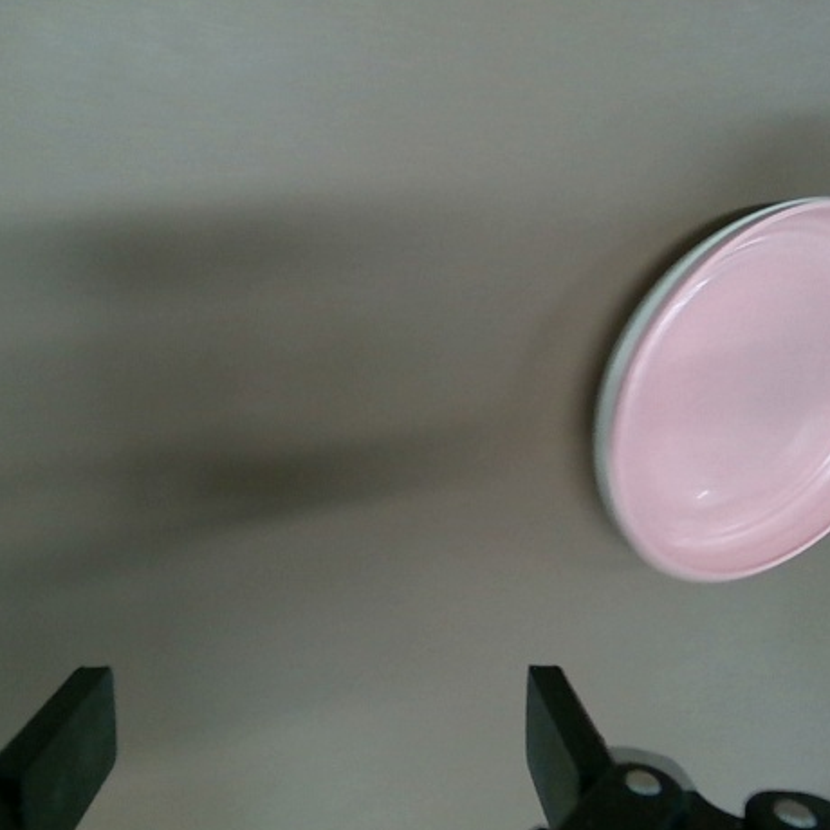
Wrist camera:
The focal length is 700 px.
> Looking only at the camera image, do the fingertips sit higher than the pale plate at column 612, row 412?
No.
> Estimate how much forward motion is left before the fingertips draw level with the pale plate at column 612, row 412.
16.7 cm.
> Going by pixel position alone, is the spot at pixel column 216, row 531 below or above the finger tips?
Above.
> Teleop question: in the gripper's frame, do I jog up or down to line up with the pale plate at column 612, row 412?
Up.
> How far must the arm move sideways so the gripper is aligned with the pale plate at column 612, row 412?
12.5 cm to the right.
